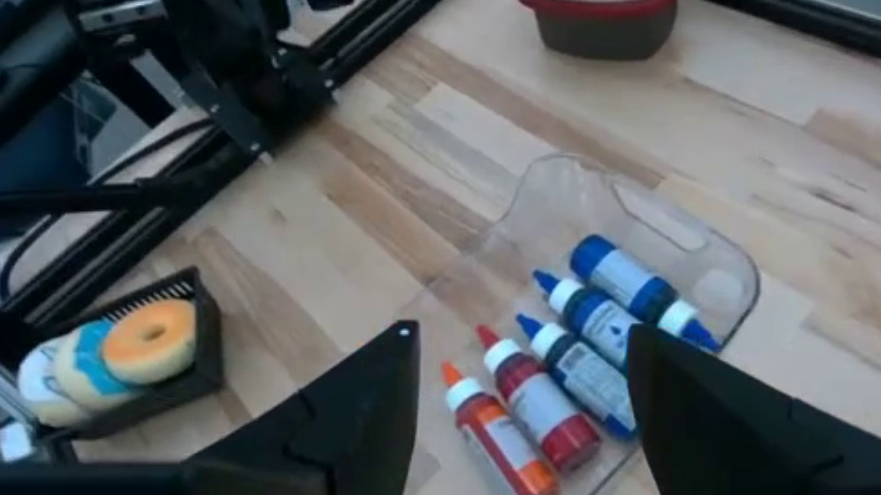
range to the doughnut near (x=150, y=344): 19 inches
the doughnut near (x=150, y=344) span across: 3 inches
